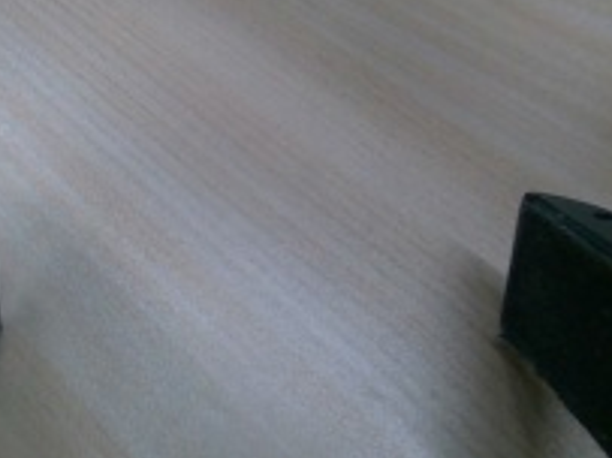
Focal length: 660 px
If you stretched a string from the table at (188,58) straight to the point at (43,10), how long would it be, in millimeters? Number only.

33

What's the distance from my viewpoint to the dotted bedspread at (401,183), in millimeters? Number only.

Dotted bedspread not found.

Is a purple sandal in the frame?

No.

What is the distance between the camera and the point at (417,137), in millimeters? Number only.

125

